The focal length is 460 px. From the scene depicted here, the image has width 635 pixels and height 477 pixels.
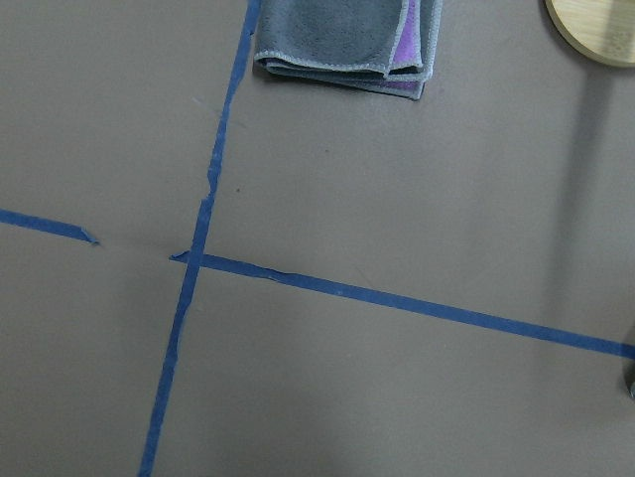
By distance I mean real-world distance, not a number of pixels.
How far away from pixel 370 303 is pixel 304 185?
0.339 feet

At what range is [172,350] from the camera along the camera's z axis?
13.66 inches

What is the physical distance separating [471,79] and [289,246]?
0.191 meters

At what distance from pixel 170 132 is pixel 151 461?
0.249 meters

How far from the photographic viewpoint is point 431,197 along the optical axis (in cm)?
35.1

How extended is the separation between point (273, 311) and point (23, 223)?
0.203 m

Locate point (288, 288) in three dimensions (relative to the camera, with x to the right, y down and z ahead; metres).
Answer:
(-0.023, 0.039, 0.349)

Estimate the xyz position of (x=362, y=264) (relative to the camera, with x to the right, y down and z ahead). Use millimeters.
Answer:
(33, 21, 349)

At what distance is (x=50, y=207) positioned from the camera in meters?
0.351

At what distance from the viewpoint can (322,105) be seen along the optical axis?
0.353m

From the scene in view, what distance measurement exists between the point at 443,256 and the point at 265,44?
0.205m

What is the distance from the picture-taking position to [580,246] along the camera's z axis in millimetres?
349

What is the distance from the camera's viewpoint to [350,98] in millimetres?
353

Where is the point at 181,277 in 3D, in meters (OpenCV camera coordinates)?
(-0.105, 0.031, 0.349)

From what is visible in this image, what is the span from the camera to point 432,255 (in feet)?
1.146

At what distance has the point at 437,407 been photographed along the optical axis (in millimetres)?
346

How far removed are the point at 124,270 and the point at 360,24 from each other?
257mm

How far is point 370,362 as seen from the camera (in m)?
0.347
